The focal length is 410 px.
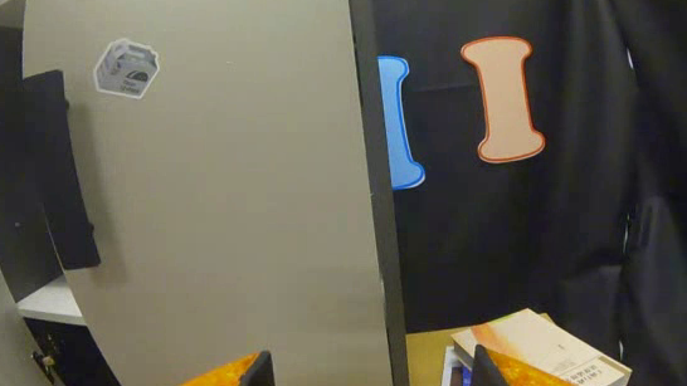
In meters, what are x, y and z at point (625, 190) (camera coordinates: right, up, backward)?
(0.665, 0.006, -0.780)

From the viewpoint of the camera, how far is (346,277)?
297mm

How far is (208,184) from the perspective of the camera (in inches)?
10.22

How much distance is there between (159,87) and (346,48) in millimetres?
132

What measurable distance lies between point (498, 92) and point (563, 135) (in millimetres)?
203

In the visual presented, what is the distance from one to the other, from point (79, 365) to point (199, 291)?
0.44m

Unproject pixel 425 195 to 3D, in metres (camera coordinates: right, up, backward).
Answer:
(0.170, -0.006, -0.816)

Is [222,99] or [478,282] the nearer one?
[222,99]

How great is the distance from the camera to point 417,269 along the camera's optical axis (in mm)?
845

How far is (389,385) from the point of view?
0.33m

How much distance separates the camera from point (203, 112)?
25.0 cm

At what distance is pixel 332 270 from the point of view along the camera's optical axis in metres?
0.29

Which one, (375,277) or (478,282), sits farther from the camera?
(478,282)

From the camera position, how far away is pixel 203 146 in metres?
0.25

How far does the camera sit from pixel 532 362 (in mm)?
499

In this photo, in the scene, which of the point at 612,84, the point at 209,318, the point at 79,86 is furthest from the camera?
the point at 612,84

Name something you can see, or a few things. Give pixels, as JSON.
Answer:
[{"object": "shoe cabinet", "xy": [3, 107]}]

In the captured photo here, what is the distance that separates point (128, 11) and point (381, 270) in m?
0.29
